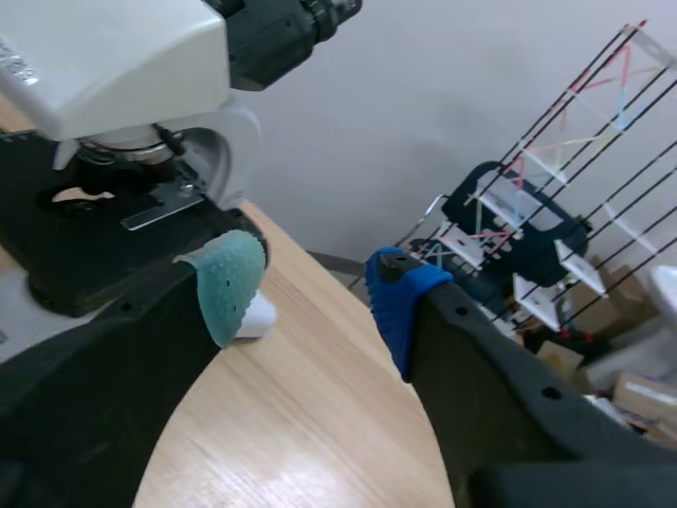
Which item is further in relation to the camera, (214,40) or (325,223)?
(325,223)

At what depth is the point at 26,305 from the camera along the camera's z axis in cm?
32.8

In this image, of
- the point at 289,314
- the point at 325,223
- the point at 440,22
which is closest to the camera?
the point at 289,314

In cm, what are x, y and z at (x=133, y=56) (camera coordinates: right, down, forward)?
(-9.6, -8.8, 18.5)

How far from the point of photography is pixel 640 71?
0.978 meters

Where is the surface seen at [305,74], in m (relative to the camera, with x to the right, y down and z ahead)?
(-0.117, -0.517, 1.204)

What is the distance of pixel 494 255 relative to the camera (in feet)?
4.512

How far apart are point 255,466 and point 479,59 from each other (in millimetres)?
1246

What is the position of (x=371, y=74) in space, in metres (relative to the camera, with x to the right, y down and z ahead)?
(0.080, -0.529, 1.232)

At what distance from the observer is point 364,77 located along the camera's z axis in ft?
4.062

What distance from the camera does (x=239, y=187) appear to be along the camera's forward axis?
37.2 cm

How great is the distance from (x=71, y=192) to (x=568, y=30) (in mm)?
1372

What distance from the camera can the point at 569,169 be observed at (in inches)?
51.14

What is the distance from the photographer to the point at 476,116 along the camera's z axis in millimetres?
1388

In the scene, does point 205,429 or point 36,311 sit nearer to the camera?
point 36,311

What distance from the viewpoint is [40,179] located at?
0.889 ft

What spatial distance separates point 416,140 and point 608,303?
138.1cm

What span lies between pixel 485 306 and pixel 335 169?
27.82 inches

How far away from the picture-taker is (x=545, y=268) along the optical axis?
126.6 centimetres

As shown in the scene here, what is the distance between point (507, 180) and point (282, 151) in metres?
0.725

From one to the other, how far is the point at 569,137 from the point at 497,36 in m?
0.391

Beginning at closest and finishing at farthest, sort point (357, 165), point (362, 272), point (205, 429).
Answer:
1. point (205, 429)
2. point (357, 165)
3. point (362, 272)

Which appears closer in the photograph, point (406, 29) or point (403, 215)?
point (406, 29)
